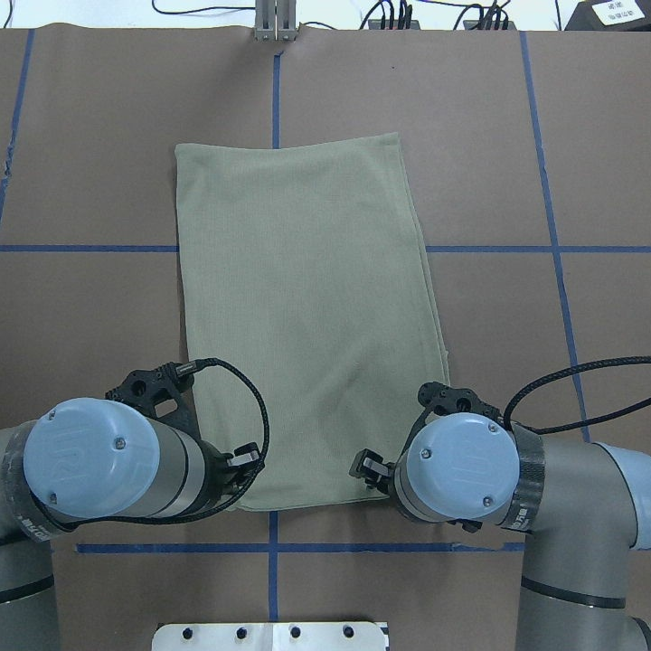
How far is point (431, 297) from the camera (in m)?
0.866
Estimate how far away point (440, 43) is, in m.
1.030
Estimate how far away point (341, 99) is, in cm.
98.9
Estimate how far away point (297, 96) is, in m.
0.990
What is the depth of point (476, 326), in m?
0.859
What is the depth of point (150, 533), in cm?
76.3
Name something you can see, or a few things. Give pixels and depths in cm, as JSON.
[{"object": "aluminium frame post", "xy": [275, 20], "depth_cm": 99.1}]
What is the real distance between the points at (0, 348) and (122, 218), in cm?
24.6
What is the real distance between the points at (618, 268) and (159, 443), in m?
0.731
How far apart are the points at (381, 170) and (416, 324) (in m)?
0.247
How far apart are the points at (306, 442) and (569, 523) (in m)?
0.377
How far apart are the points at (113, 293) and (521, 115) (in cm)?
67.6
